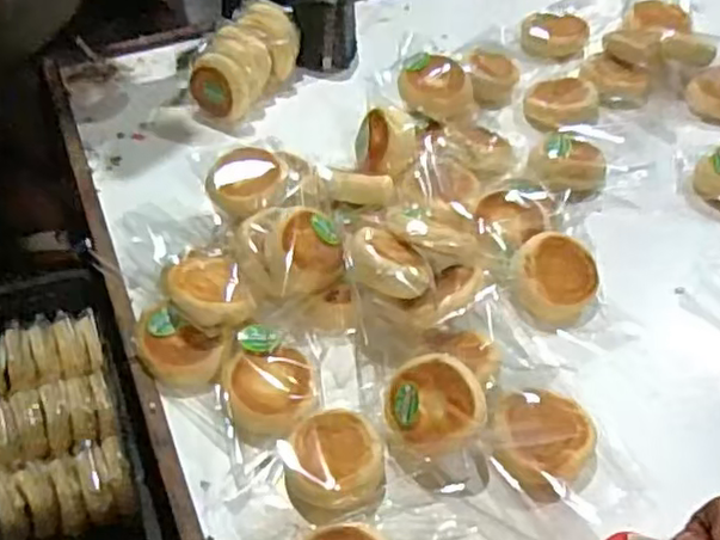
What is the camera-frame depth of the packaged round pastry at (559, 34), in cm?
108.7
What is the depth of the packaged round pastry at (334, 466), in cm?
66.6
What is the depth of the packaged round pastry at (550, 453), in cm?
67.9
